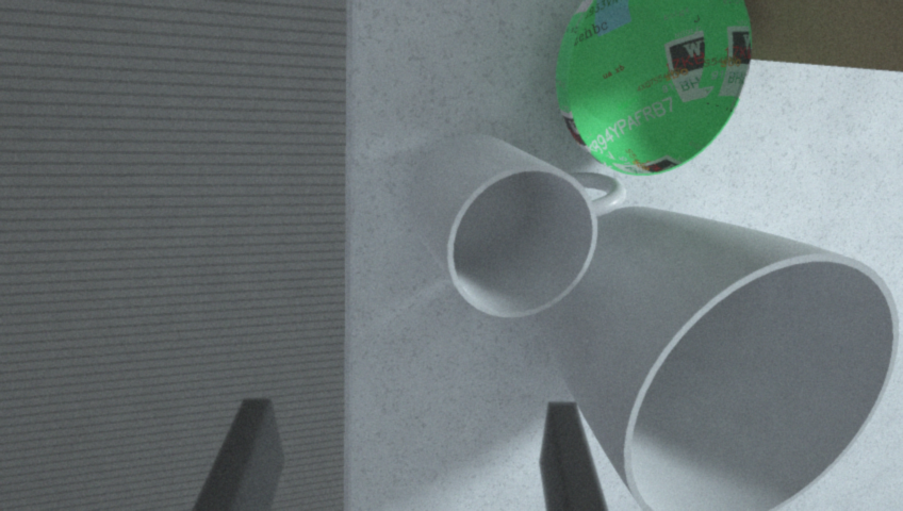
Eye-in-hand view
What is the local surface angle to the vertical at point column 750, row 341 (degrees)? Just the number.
9
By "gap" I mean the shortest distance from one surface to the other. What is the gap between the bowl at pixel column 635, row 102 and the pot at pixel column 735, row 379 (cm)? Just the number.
2.9
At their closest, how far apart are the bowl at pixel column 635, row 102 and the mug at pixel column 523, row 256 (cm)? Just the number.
0.4
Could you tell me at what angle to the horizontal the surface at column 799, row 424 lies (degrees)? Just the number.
84
